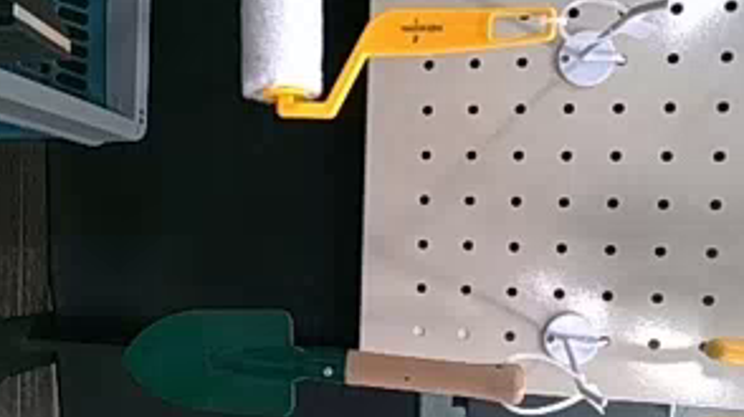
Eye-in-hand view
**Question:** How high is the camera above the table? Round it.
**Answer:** The camera is at 39cm.

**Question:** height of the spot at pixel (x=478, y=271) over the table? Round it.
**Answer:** Its height is 3cm.

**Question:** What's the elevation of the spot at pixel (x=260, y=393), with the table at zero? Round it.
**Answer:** Its height is 11cm.

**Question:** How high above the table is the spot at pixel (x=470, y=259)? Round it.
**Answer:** It's 3cm up.

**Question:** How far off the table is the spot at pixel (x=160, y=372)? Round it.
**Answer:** Its height is 12cm.

